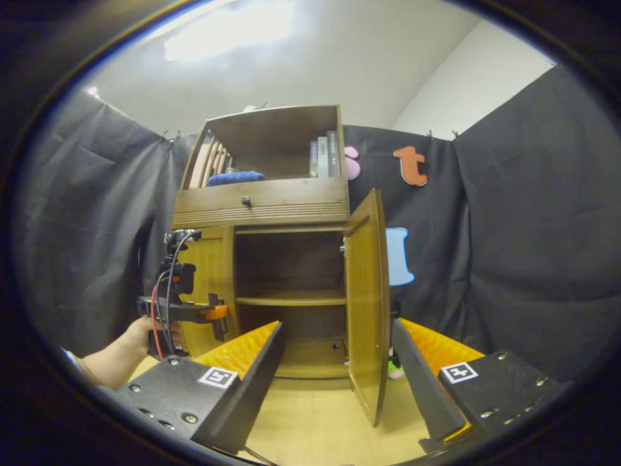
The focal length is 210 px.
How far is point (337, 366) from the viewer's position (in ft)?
1.901

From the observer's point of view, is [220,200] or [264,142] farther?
[264,142]

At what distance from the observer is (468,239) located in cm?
91.6

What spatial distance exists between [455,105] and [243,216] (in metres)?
1.785

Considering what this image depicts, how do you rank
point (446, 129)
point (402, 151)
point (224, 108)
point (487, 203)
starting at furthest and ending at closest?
point (224, 108) → point (446, 129) → point (402, 151) → point (487, 203)

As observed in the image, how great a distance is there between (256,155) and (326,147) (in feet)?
1.642

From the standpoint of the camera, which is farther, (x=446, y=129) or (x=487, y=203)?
(x=446, y=129)

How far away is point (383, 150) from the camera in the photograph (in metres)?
1.070

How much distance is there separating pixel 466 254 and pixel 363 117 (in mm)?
2372

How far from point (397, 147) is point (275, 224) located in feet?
3.165

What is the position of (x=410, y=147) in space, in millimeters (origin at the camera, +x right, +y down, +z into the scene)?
(593, -600, 1066)

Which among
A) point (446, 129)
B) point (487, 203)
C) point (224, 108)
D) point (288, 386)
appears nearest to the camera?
point (288, 386)

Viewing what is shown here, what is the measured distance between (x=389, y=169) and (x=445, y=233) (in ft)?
1.654

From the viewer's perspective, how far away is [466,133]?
916 mm

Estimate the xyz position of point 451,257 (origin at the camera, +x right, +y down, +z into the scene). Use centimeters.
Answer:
(74.9, 14.6, 92.2)

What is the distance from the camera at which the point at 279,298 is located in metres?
0.591

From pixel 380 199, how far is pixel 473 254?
1.017 metres

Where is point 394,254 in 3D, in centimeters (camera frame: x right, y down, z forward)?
(40.5, 11.5, 93.6)

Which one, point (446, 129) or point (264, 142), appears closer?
point (264, 142)

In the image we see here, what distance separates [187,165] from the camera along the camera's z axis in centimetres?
65.5

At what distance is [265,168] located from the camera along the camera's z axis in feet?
3.439

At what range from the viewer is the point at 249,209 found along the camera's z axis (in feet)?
1.917

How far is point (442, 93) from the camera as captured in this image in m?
1.186
